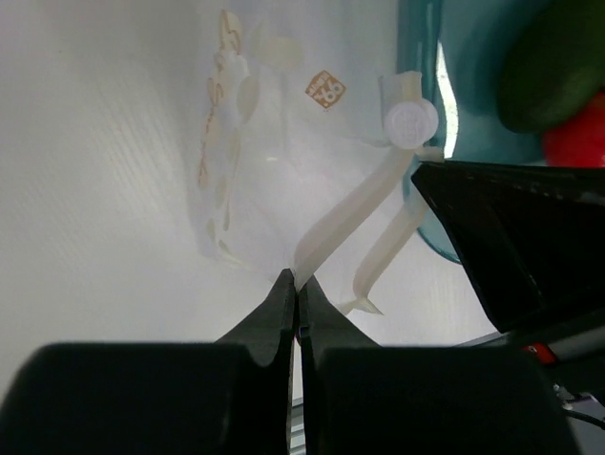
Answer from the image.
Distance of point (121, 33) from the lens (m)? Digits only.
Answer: 0.218
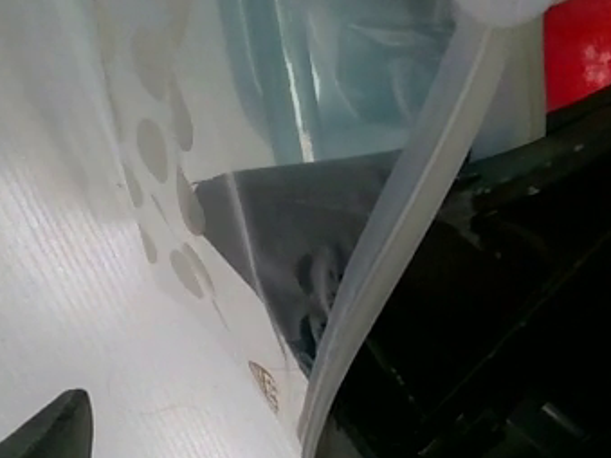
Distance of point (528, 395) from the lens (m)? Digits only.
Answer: 0.103
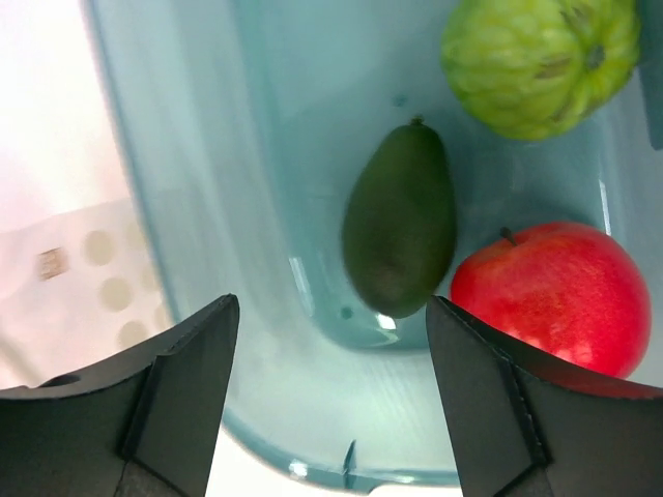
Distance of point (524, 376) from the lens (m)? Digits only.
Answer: 0.076
